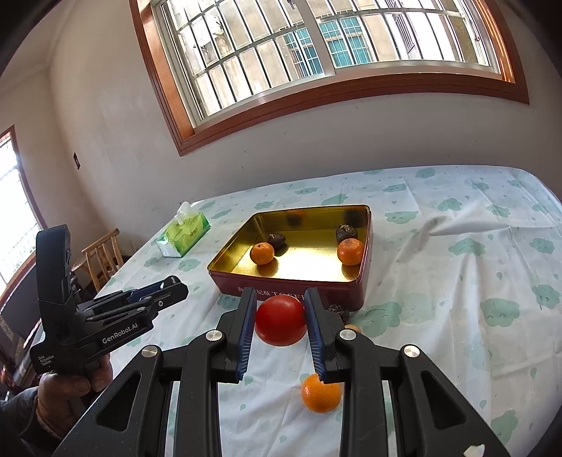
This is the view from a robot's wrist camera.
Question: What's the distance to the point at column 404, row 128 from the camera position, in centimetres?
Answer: Looks like 54 cm.

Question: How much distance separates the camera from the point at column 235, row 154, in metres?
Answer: I'd say 0.84 m.

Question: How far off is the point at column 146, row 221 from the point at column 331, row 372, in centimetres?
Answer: Best guess: 176 cm.

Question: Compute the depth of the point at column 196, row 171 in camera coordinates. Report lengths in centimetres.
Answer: Depth: 98 cm.

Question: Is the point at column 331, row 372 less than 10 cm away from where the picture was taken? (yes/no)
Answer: Yes.

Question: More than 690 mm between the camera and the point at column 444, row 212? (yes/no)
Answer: No.

